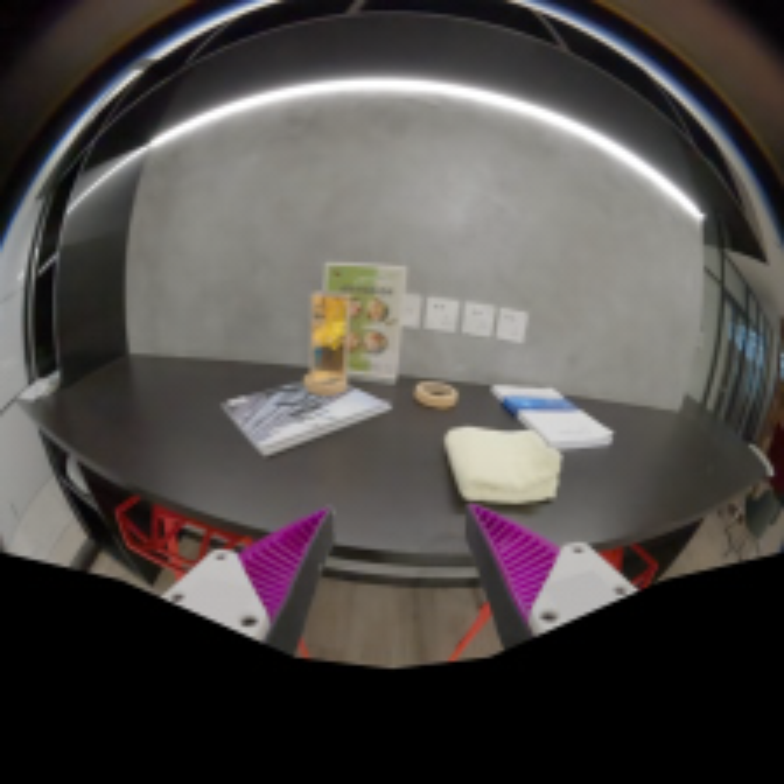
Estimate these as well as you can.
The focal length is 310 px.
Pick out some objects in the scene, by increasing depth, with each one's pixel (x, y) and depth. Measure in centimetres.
- pale yellow folded towel: [488, 463], 44.8 cm
- magazine: [274, 421], 55.8 cm
- red metal chair: [484, 614], 63.6 cm
- white and blue book: [558, 421], 64.0 cm
- tape roll: [432, 393], 77.6 cm
- white wall socket: [411, 306], 81.2 cm
- white wall socket: [512, 323], 81.3 cm
- white wall socket: [477, 320], 81.6 cm
- white wall socket: [442, 316], 81.8 cm

